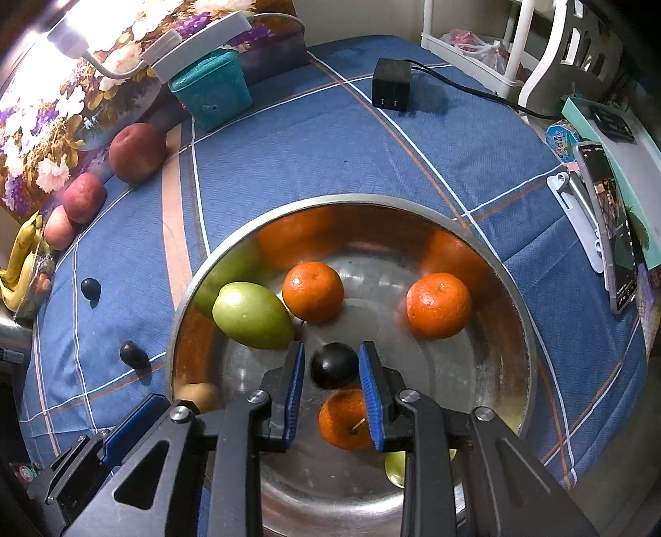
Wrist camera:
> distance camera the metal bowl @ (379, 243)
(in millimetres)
The depth is 163 mm.
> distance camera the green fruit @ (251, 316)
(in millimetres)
The depth is 136 mm.
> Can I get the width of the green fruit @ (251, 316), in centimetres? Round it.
Just about 4 cm.
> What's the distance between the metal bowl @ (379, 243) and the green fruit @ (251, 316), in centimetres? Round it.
The distance is about 9 cm.
